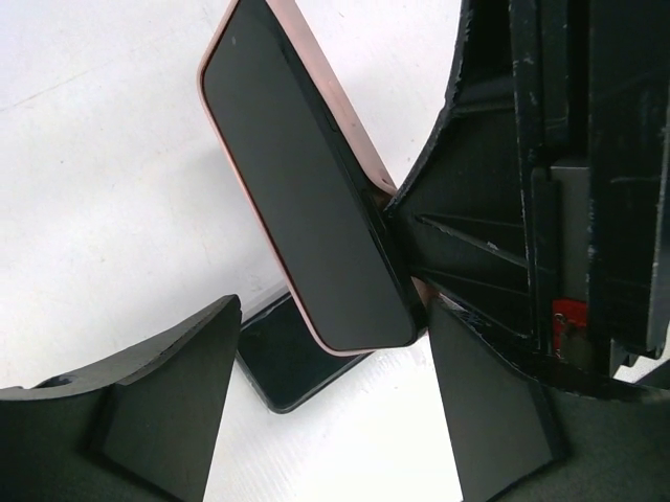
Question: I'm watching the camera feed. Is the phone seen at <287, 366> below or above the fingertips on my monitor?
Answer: below

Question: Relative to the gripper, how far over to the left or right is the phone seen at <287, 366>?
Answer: left: 4cm

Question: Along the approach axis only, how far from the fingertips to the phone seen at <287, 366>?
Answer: approx. 5cm

